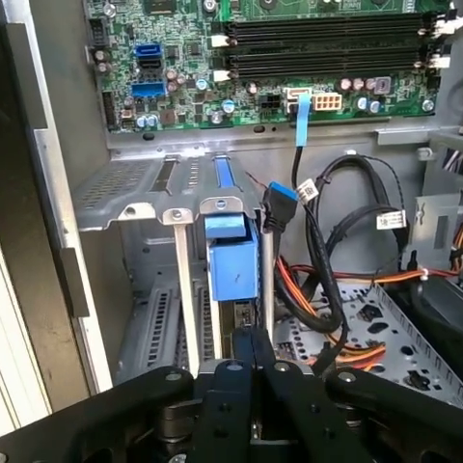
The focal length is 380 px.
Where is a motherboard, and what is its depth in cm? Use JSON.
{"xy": [179, 63], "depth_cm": 26.8}
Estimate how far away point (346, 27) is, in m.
0.26
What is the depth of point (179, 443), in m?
0.11
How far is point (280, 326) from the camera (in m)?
0.31
